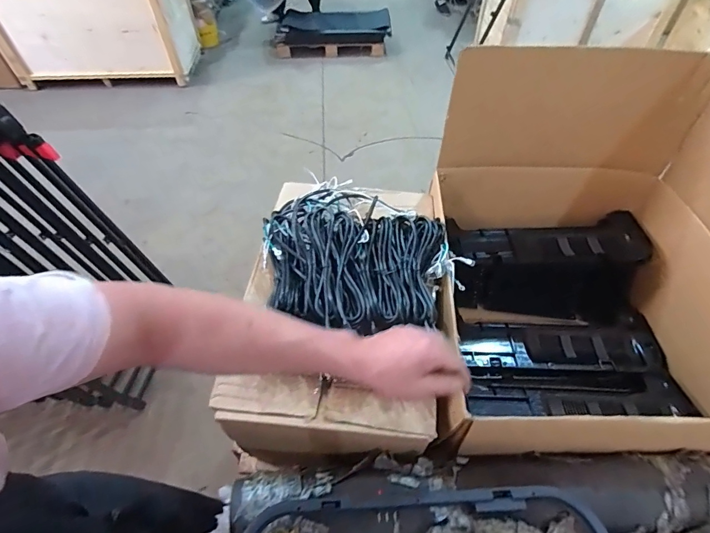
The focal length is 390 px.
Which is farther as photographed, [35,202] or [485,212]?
[35,202]

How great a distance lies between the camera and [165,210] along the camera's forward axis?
2.356 metres

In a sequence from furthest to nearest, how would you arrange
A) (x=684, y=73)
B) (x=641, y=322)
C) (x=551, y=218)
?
(x=551, y=218)
(x=641, y=322)
(x=684, y=73)

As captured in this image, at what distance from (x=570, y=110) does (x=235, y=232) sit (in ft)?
5.369

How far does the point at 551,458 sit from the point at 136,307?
63.2 centimetres

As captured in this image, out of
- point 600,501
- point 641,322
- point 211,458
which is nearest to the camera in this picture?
point 600,501

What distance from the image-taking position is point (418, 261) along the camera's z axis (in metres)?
0.717

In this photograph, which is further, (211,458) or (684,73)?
(211,458)

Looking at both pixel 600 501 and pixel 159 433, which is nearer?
pixel 600 501

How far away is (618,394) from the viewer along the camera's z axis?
0.794 metres

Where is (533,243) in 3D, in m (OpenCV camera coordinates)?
(0.422, -0.055, 0.928)

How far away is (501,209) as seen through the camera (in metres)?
1.011

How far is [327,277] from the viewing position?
0.692m

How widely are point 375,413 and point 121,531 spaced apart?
0.344m

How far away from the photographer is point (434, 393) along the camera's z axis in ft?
1.605

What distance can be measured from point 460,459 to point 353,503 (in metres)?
0.180

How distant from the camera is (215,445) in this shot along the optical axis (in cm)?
149.3

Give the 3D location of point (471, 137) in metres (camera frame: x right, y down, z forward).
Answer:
(0.258, -0.286, 0.870)

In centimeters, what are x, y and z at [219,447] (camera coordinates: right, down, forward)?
(-51.5, 68.7, 149.4)

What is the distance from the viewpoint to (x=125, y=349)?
393mm

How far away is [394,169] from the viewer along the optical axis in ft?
7.918

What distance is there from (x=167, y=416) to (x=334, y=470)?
3.830ft

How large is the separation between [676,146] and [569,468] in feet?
2.313
